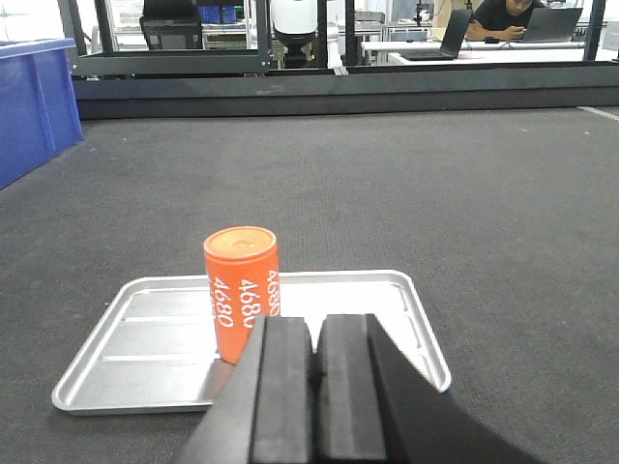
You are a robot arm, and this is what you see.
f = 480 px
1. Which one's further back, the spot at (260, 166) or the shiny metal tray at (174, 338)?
The spot at (260, 166) is more distant.
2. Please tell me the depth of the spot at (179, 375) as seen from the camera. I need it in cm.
31cm, roughly.
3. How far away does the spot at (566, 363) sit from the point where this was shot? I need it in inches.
About 12in.
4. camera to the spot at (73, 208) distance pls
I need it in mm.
569mm or so.
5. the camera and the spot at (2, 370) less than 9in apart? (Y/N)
N
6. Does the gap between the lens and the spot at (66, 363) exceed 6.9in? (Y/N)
Y
